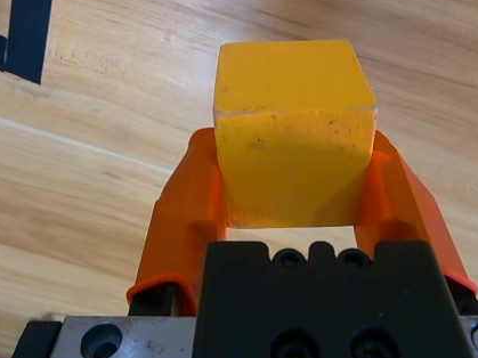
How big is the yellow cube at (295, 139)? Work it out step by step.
Actual size ≈ 5.3 cm
Edge pixels: (293, 42), (298, 226)
Size in the image = sqrt((298 - 293)^2 + (226 - 42)^2) = 184 px
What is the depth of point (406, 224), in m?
0.10
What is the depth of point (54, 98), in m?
0.24
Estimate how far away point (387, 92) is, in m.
0.23
